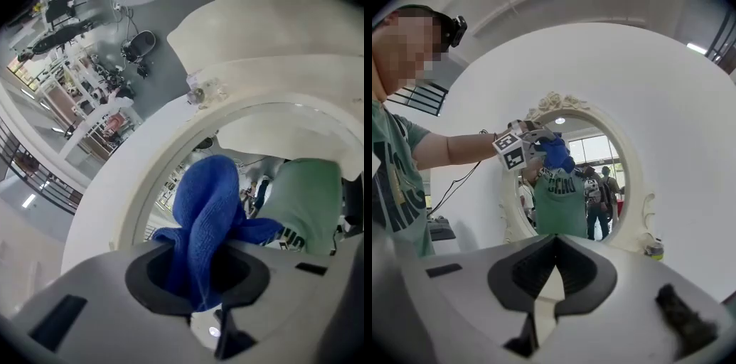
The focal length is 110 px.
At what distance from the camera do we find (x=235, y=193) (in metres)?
0.085

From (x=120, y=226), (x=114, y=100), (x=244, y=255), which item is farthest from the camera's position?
(x=114, y=100)

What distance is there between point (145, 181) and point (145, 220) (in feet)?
0.306

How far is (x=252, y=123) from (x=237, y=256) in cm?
65.9

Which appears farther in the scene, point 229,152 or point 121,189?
point 229,152

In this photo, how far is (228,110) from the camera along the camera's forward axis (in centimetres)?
28.5

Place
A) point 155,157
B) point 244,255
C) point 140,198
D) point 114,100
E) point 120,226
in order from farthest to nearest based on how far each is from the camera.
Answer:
point 114,100 → point 155,157 → point 140,198 → point 120,226 → point 244,255

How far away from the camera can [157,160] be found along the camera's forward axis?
278mm

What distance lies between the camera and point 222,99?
1.094ft

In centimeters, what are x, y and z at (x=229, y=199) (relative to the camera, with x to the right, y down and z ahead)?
(4.0, 1.5, 8.4)

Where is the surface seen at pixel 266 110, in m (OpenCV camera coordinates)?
(0.264, -0.233, 0.242)

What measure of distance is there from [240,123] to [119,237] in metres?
0.741

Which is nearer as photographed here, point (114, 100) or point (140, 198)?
point (140, 198)

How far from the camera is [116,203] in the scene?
273 mm

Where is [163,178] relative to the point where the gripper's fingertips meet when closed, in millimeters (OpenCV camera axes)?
(-73, -61, 189)

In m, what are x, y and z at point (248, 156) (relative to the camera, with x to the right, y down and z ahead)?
(1.369, -0.530, 1.933)

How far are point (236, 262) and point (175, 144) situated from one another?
0.961ft

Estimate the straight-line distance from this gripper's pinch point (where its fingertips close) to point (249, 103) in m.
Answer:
0.387

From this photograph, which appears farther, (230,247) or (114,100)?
(114,100)

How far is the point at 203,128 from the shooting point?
1.026ft

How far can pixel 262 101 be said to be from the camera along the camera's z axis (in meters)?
0.231

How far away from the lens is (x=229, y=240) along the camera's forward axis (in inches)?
3.31

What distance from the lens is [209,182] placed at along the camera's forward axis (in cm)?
10.0

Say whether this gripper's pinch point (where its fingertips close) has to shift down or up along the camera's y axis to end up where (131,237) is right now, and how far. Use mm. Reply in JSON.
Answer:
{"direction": "down", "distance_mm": 60}

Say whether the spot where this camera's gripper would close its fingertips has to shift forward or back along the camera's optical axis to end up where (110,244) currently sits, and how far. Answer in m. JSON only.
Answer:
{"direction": "forward", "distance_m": 0.075}

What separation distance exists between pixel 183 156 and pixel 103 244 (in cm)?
31.6

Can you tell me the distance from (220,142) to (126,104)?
2712 mm
